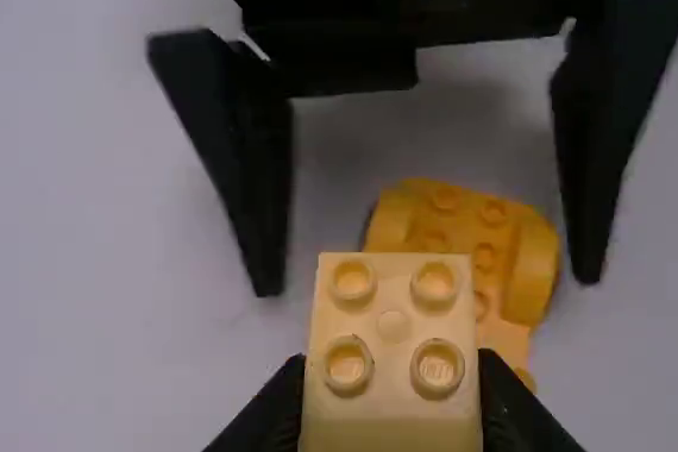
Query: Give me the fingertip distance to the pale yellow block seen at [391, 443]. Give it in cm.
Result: 1.7 cm
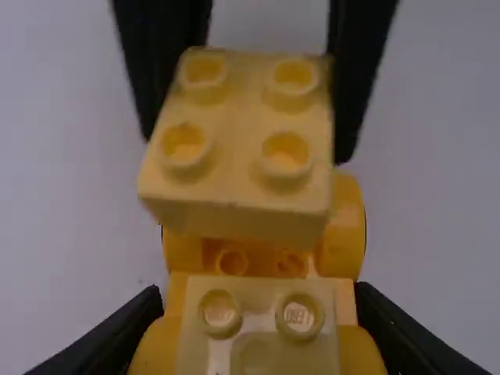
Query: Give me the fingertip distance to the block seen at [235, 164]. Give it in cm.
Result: 5.9 cm
